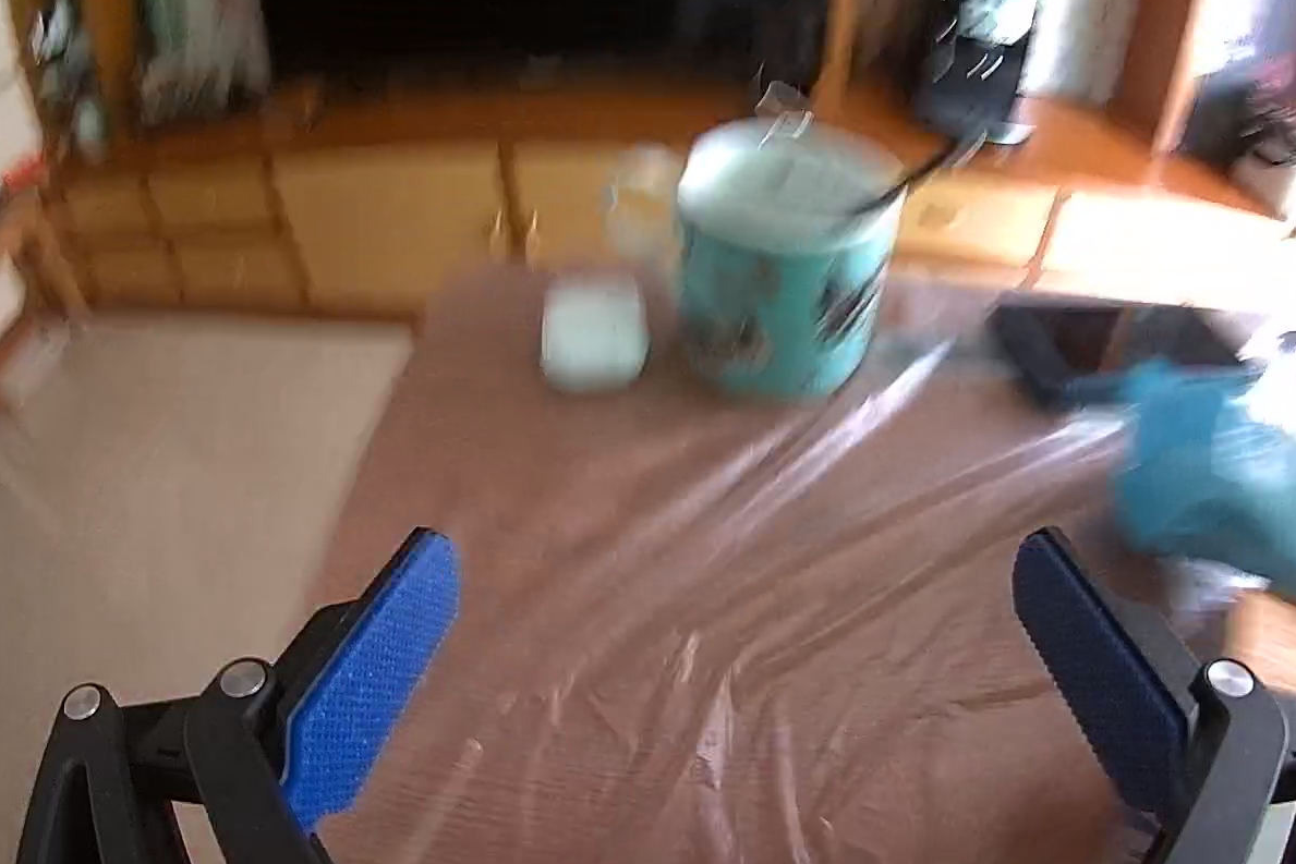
(1) How wide do my fingers need to spread to hold the mug @ <767, 252>? A rough figure will do.
Solution: 11 centimeters
(2) How far does the pale blue bag @ <1215, 483> sit from the mug @ <767, 252>? A rough figure will do.
Solution: 17 centimeters
